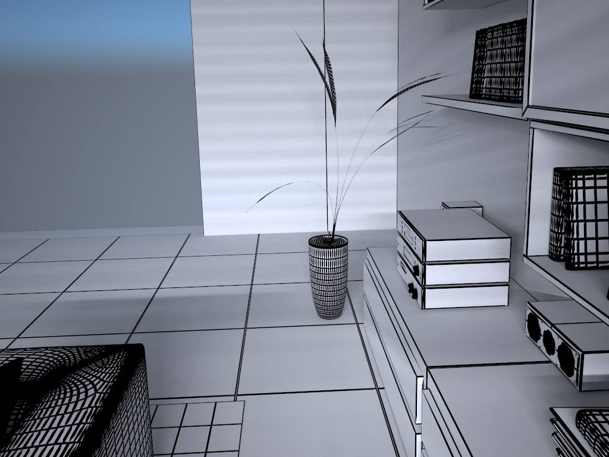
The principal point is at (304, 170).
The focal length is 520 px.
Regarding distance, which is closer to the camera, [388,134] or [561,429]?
[561,429]

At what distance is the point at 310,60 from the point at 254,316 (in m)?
2.20

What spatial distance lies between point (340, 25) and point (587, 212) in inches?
125

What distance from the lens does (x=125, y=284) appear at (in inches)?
136

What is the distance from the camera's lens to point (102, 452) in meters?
1.19

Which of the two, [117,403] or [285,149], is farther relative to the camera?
[285,149]

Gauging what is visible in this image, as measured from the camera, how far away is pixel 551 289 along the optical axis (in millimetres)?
1923

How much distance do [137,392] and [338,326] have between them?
1505mm

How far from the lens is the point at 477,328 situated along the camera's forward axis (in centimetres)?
182

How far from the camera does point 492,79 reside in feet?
6.04

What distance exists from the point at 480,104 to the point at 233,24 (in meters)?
2.83

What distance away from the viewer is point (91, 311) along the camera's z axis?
3.07m

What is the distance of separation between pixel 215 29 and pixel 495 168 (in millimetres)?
2661

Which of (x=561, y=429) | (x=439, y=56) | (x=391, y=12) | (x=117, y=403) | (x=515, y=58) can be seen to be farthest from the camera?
(x=391, y=12)

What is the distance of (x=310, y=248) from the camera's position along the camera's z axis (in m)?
2.82

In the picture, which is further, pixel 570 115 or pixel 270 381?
pixel 270 381

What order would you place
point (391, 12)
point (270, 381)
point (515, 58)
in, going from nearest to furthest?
point (515, 58), point (270, 381), point (391, 12)

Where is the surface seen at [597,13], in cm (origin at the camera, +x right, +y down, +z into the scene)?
(61, -33, 110)

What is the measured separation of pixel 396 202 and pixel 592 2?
347 cm

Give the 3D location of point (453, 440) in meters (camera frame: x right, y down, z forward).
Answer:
(0.38, 0.69, 1.33)

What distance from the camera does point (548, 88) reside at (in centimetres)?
131

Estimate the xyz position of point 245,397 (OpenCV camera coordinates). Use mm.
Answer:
(-249, 957, 2204)

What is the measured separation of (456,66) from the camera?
2.89 metres
